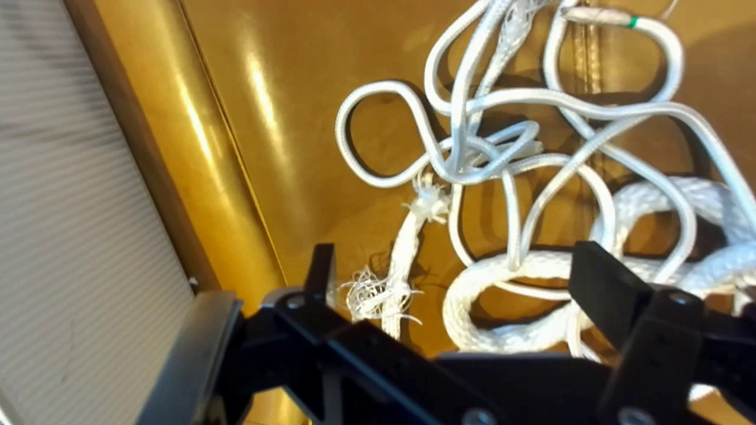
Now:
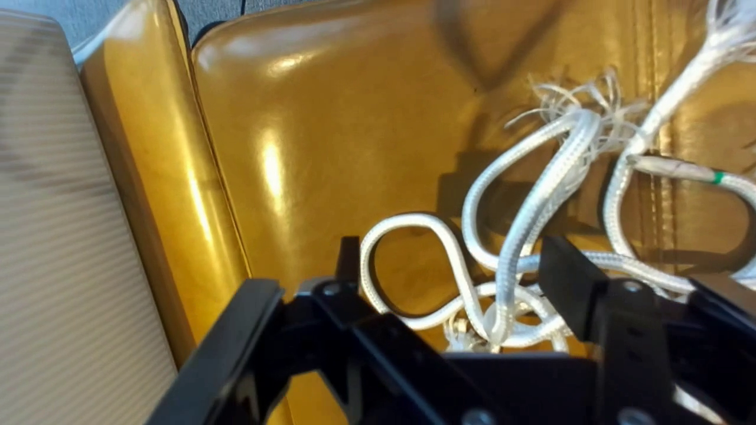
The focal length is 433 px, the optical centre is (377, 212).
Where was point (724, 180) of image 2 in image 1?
[638, 23]
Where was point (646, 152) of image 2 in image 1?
[578, 3]
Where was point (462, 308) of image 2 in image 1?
[428, 162]
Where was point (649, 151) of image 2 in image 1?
[580, 3]
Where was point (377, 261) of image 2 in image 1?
[352, 129]
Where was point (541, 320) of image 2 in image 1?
[492, 164]
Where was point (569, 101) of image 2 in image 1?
out of view
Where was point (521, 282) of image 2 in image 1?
[476, 135]
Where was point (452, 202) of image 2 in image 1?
[416, 67]
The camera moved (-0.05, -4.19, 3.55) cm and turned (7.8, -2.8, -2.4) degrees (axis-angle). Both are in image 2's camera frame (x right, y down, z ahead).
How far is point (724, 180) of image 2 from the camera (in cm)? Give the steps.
In image 1: (638, 23)
Lens distortion: small
Corrected for the turn = (638, 23) rotated by (-7.8, 2.8, 2.4) degrees = (661, 96)
Shift in y = 96 - 180 = -84 px
Pixels from centre = 96 - 212 = -116 px
Depth = (focal length × move down - pixels from centre × move ahead) / shift = (433 × (-4.19) - (-116) × 3.55) / (-84) = (-1814.27 - (-411.8)) / (-84) = -1402.47 / (-84) = 16.7 cm
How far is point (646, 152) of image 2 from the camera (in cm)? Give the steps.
In image 1: (578, 3)
Lens distortion: small
Corrected for the turn = (578, 3) rotated by (-7.8, 2.8, 2.4) degrees = (600, 76)
Shift in y = 76 - 152 = -76 px
Pixels from centre = 76 - 212 = -136 px
Depth = (focal length × move down - pixels from centre × move ahead) / shift = (433 × (-4.19) - (-136) × 3.55) / (-76) = (-1814.27 - (-482.8)) / (-76) = -1331.47 / (-76) = 17.5 cm
